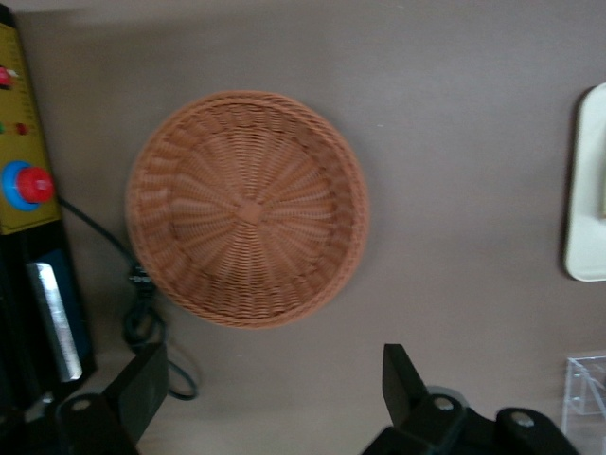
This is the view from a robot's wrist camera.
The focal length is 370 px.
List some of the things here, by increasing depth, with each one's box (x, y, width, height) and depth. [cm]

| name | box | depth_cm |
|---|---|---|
| yellow black control box | [0, 24, 60, 211] | 42.8 |
| brown wicker basket | [127, 91, 241, 237] | 48.4 |
| white plastic tray | [565, 83, 41, 199] | 51.4 |

